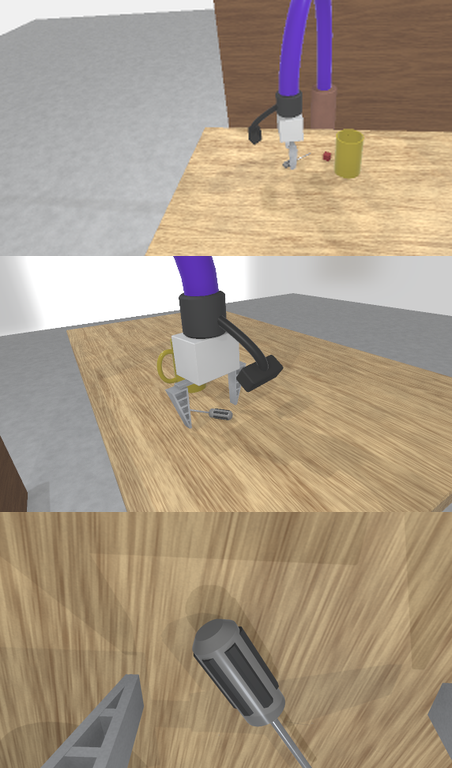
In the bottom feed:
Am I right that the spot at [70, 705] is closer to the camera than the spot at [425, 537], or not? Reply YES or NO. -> NO
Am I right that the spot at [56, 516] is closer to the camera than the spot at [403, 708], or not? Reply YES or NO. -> YES
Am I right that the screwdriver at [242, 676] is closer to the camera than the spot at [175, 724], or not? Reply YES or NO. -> YES
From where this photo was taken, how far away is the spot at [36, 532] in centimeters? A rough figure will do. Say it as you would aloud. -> Eleven centimetres
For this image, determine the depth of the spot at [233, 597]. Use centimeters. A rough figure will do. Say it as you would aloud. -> Twelve centimetres
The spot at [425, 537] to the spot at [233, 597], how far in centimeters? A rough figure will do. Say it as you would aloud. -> Six centimetres
